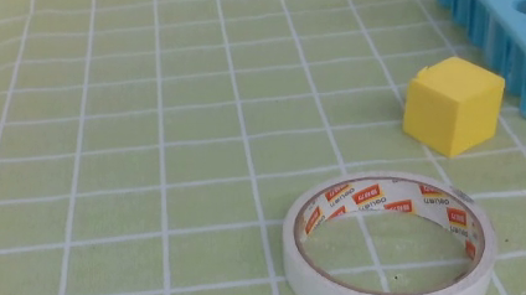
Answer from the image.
[INFO] the yellow cube - width: 53 mm
